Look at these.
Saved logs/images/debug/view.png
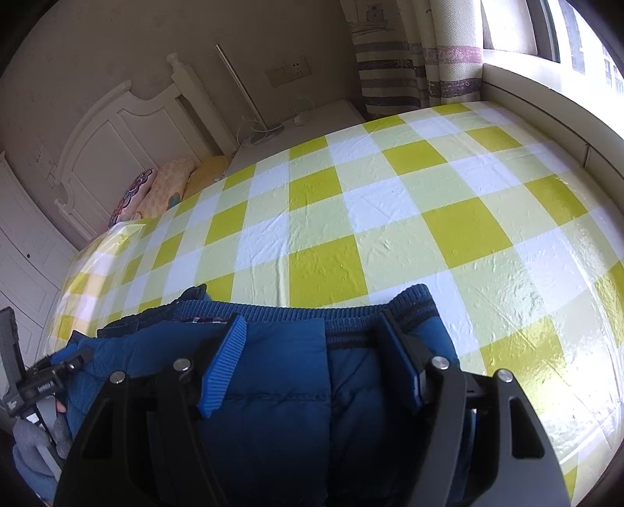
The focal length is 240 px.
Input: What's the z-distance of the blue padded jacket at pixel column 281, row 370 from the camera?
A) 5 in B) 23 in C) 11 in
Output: A)
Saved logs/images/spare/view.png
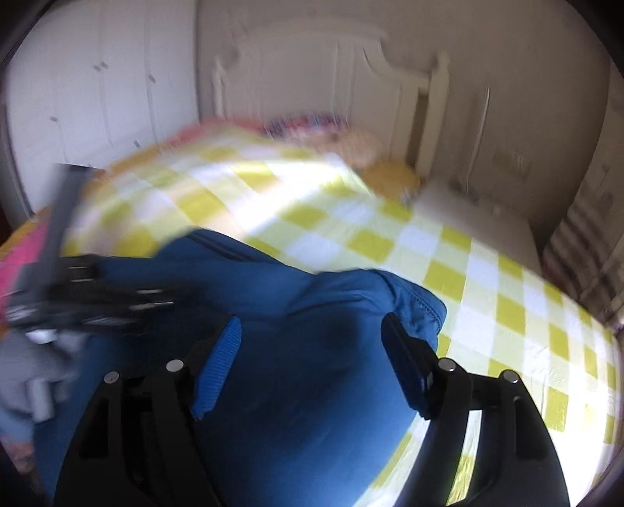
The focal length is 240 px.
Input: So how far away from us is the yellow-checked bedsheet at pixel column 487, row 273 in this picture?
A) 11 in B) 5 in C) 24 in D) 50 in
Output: A)
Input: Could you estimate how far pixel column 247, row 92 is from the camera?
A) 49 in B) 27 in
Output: A)
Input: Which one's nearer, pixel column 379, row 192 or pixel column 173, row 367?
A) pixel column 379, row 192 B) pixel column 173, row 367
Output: B)
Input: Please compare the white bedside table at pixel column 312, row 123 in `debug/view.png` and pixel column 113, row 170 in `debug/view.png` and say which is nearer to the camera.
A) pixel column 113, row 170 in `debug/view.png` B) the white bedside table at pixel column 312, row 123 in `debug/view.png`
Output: B)
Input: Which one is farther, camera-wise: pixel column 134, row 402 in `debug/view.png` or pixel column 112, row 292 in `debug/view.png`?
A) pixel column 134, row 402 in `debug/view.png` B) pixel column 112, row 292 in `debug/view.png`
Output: B)
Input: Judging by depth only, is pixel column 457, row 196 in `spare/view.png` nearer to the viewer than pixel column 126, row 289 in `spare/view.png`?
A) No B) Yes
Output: A)
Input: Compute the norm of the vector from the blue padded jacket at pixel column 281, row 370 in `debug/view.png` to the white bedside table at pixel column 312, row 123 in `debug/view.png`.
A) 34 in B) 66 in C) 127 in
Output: A)
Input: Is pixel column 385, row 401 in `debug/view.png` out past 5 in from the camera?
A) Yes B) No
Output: B)
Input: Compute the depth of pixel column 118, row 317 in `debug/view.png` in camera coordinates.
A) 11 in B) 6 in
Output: A)
